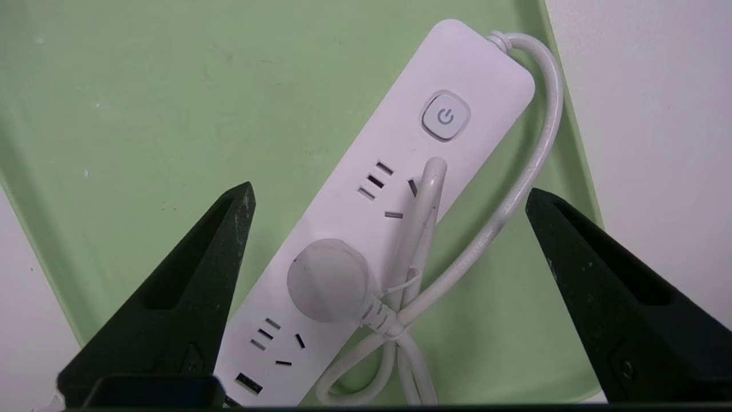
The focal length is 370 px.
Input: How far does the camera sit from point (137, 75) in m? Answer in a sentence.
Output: The estimated depth of point (137, 75) from the camera is 0.183 metres.
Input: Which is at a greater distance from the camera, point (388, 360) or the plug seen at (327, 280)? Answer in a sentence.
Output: When point (388, 360) and the plug seen at (327, 280) are compared by camera distance, the farther is point (388, 360).
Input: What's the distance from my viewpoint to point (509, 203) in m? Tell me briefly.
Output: The depth at point (509, 203) is 0.151 metres.
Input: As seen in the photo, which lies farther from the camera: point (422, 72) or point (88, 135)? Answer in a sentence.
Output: Depth comparison of point (422, 72) and point (88, 135): the farther is point (88, 135).
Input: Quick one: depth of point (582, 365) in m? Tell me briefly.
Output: From the lens, point (582, 365) is about 0.187 metres away.
